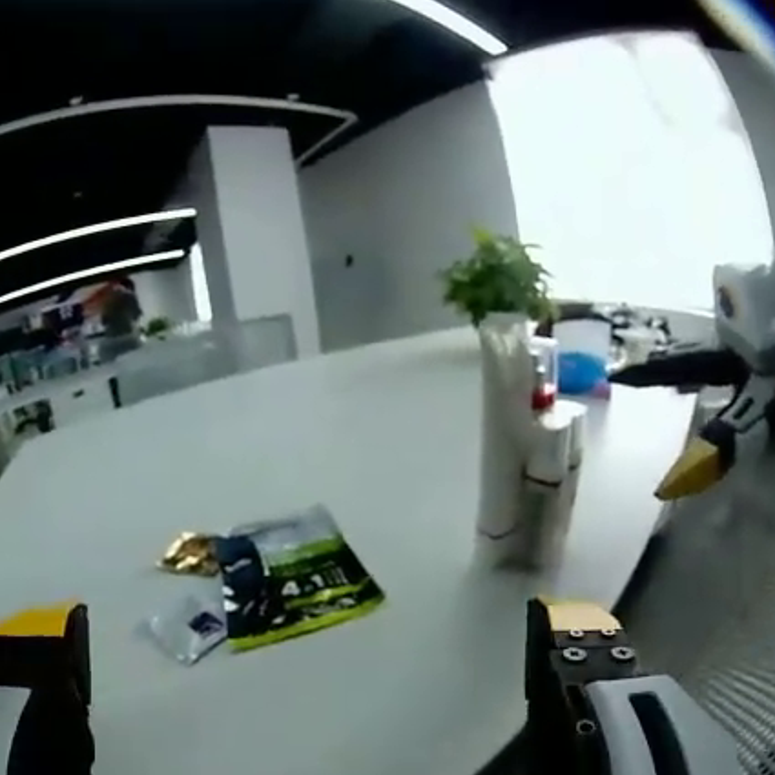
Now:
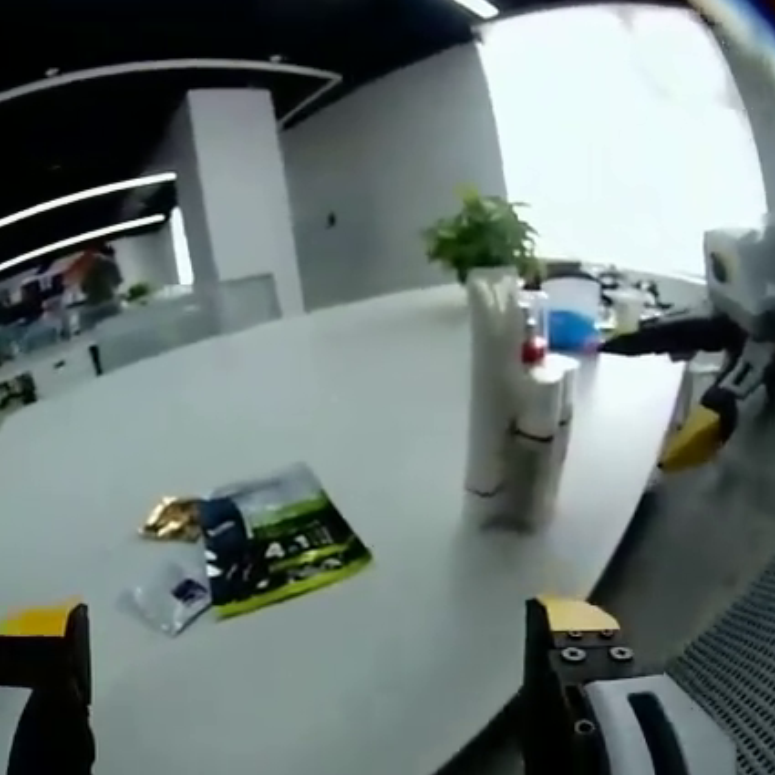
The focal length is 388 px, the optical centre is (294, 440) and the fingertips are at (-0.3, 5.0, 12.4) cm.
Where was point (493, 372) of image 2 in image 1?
[503, 420]
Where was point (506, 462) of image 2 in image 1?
[517, 505]
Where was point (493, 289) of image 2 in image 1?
[502, 339]
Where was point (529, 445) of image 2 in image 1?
[539, 490]
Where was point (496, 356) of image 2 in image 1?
[507, 404]
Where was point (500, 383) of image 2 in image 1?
[510, 430]
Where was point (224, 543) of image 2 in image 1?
[241, 579]
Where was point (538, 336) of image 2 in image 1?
[548, 383]
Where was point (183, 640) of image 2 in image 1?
[198, 671]
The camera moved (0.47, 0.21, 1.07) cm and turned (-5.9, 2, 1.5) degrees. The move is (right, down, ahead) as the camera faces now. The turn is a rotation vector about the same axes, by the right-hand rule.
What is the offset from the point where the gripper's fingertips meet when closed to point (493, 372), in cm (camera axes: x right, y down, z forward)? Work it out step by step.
Same point in image 1: (503, 420)
Lens distortion: too large to triangulate
Estimated depth ~ 21.0 cm
Right of the camera ~ 12.0 cm
Down from the camera ~ -4.1 cm
From the fingertips = (right, down, depth) - fingertips = (12.0, -4.1, 21.0) - (-0.3, 5.0, 12.4) = (12.3, -9.1, 8.6) cm
Between the fingers? no
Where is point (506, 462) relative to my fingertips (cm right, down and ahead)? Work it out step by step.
Same point in image 1: (517, 505)
Lens distortion: too large to triangulate
Estimated depth ~ 23.7 cm
Right of the camera ~ 14.5 cm
Down from the camera ~ 1.5 cm
From the fingertips = (right, down, depth) - fingertips = (14.5, 1.5, 23.7) - (-0.3, 5.0, 12.4) = (14.8, -3.5, 11.3) cm
Between the fingers? no
